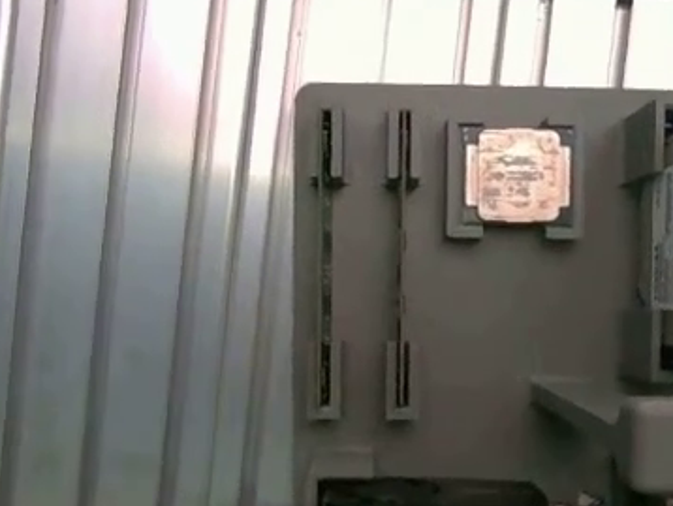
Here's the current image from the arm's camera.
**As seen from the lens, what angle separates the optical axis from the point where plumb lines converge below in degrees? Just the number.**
4

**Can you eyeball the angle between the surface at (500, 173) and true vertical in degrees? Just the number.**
88

